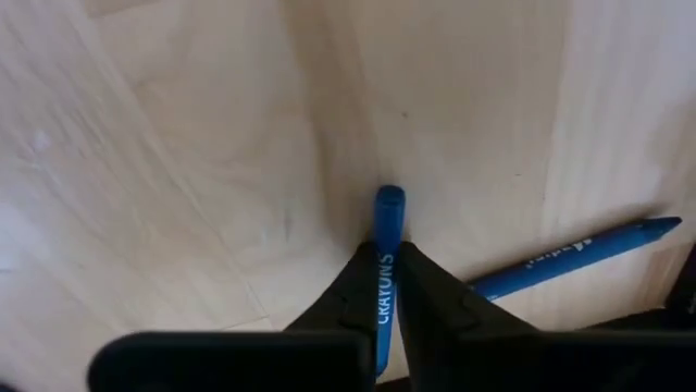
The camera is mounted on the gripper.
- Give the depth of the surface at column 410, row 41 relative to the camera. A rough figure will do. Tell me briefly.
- Close to 74 mm.
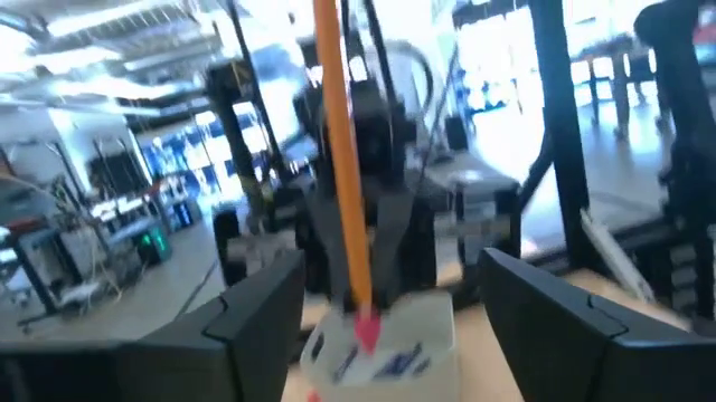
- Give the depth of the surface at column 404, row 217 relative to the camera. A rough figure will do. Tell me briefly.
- Close to 194 mm.
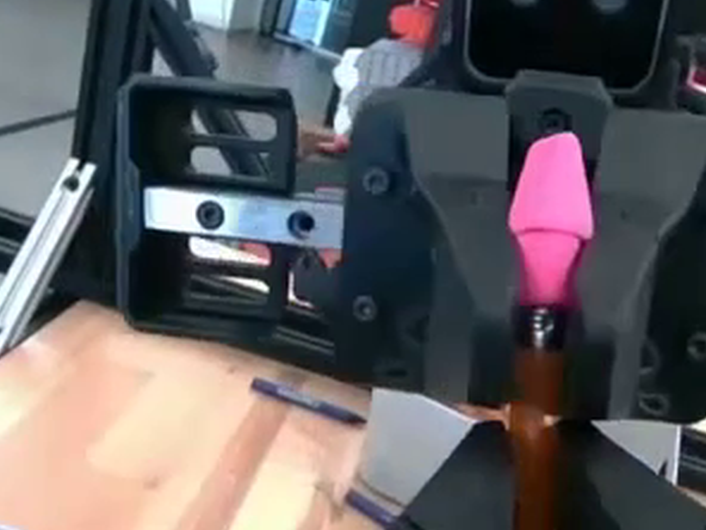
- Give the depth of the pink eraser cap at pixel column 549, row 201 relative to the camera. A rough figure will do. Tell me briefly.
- Close to 113 mm.
